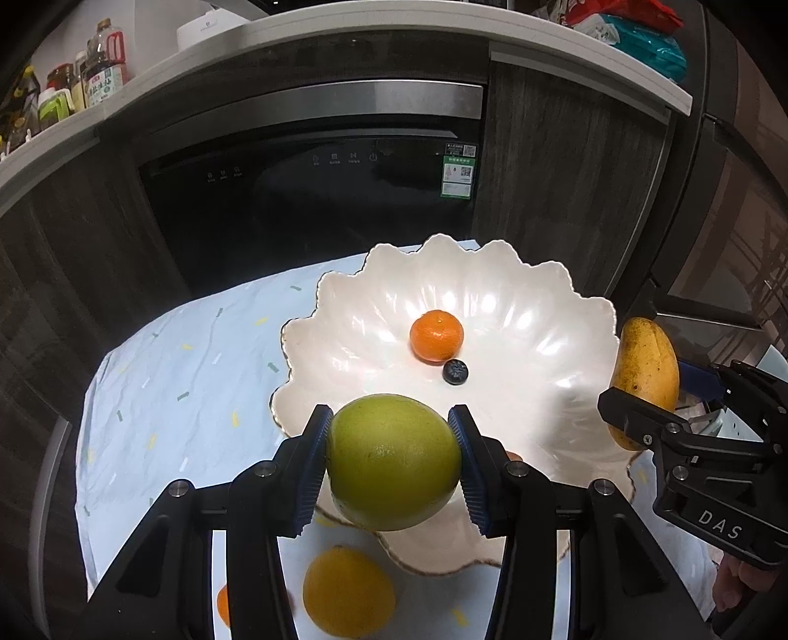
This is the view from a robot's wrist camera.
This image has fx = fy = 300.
Were the photo printed and hung upside down on a wall, which of the green citrus or the orange located at <347, 591> would be seen nearer the floor?
Answer:
the green citrus
If this photo were flipped upside down, would the orange located at <347, 591> appear above the blueberry?
Answer:
yes
